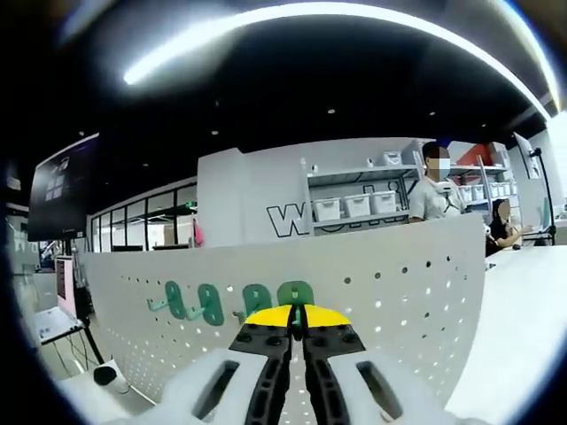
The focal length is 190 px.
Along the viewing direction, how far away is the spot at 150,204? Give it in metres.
That's 3.613 m.

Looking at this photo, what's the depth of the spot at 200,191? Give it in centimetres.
The spot at 200,191 sits about 271.3 cm away.

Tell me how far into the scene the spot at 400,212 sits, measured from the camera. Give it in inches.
Somewhere near 79.7 in.

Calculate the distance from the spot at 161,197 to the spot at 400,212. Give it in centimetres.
It comes to 470.0 cm.

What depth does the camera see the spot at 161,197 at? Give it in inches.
141.4 in, roughly.

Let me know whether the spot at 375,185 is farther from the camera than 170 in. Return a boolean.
False

